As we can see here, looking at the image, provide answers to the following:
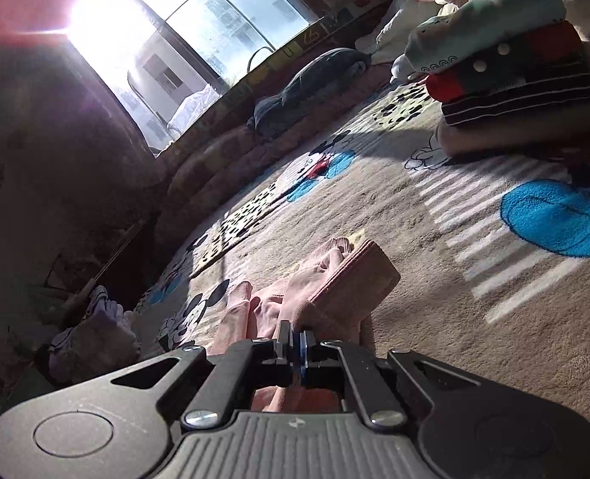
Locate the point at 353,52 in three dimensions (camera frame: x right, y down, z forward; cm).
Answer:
(23.1, -75.0, 108.7)

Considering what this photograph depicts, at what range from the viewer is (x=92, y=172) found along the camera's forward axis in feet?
5.772

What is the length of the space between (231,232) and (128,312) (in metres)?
0.357

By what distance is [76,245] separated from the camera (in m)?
1.811

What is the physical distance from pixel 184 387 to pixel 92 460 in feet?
0.112

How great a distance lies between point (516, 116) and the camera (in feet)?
0.822

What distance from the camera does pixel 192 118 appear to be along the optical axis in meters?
1.729

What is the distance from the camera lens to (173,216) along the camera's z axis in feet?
5.120

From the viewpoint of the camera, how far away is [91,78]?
148.8cm

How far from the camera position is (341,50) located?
3.628 ft

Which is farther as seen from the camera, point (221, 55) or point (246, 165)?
point (221, 55)

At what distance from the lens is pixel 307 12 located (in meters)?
1.398

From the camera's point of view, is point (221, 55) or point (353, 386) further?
point (221, 55)

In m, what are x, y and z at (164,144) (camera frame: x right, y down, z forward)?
(-0.798, -0.590, 1.755)

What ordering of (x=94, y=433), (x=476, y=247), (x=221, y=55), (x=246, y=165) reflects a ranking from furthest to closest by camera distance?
(x=221, y=55)
(x=246, y=165)
(x=476, y=247)
(x=94, y=433)

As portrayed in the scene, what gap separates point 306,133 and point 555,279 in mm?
1119

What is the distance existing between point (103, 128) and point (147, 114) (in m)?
0.290
